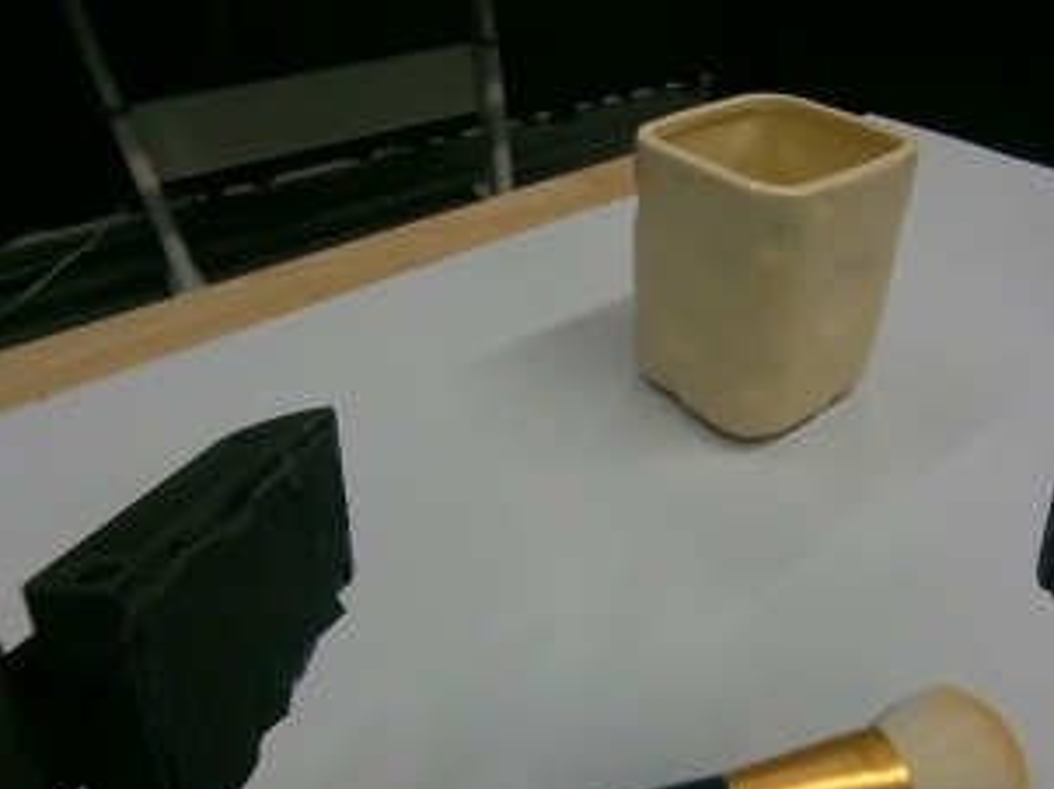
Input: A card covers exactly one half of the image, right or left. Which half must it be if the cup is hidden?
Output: Right
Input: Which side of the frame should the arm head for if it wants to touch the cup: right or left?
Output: Right
